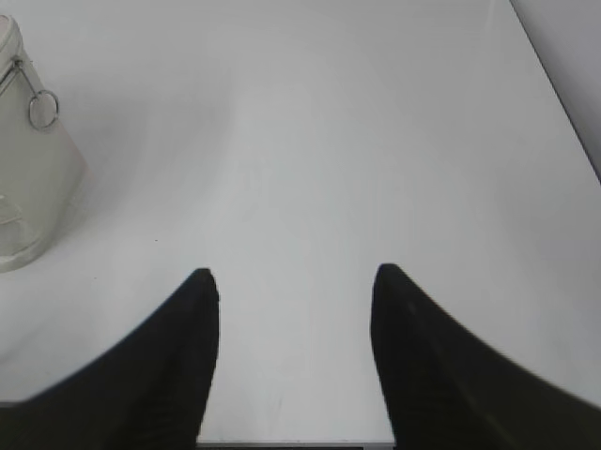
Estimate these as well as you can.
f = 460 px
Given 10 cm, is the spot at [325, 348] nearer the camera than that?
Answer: No.
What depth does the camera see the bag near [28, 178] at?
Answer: 35.5 cm.
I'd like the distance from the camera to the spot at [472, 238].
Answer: 38.7 cm.
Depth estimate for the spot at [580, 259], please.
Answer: 37.2 cm.
